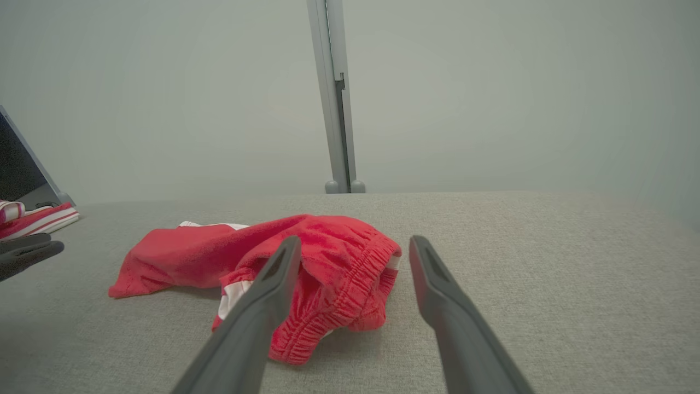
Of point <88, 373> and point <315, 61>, point <315, 61> is higher.
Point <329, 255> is 0.09 m above the work surface.
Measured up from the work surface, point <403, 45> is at 0.20 m.
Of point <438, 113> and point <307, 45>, point <438, 113> is lower.
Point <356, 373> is 0.00 m above the work surface.
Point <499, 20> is 0.23 m above the work surface.
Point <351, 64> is 0.17 m above the work surface.
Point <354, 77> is 0.14 m above the work surface.
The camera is 0.18 m above the work surface.
